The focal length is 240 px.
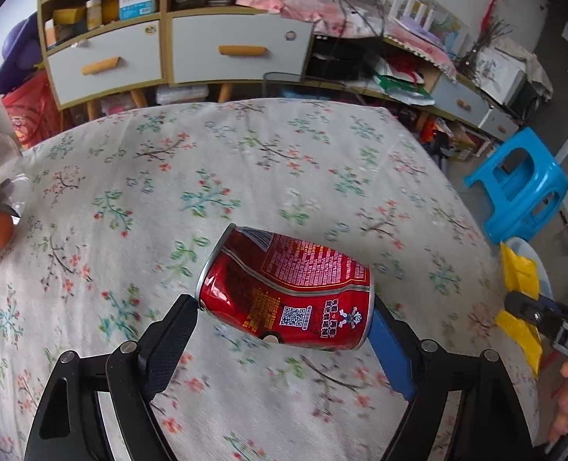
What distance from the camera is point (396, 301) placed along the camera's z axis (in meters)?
0.159

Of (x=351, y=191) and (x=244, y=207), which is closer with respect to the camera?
(x=244, y=207)

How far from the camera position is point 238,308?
0.277 ft

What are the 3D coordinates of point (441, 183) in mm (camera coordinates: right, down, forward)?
(204, -61, 257)

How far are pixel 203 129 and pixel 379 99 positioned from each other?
0.754 meters

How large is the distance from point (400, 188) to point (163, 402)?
0.273 m

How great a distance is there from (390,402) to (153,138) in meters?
0.301

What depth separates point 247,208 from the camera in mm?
180

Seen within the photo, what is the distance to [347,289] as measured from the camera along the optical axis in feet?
0.292

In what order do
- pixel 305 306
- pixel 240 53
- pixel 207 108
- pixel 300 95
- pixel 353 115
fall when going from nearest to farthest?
pixel 305 306
pixel 207 108
pixel 353 115
pixel 240 53
pixel 300 95

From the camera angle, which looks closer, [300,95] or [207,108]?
[207,108]

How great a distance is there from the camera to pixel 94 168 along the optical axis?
17.0cm

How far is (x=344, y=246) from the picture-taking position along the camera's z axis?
0.582 ft

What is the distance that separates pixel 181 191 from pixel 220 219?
0.142ft

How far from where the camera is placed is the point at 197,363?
11.6 centimetres

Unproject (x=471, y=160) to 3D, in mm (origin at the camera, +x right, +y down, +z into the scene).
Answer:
(1095, -411, 1043)

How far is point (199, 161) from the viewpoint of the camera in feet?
0.648

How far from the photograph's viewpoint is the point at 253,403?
0.358 feet

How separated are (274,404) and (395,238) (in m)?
0.160

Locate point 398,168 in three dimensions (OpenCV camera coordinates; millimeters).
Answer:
(133, -72, 249)

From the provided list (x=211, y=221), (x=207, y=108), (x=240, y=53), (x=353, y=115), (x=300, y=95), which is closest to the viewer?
(x=211, y=221)

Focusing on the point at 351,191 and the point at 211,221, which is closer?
the point at 211,221

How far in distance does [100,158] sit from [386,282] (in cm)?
28.1
